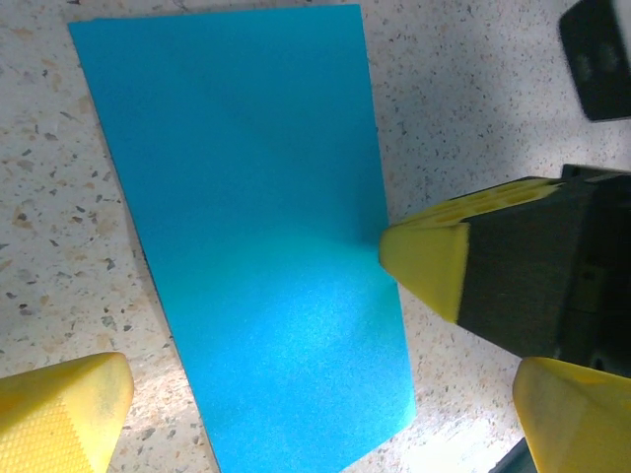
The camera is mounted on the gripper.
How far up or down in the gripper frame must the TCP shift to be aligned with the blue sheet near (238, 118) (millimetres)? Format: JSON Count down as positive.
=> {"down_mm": -48}
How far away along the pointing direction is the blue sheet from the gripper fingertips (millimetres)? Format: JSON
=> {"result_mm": 73}
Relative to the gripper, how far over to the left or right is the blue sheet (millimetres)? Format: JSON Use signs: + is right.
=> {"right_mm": -30}
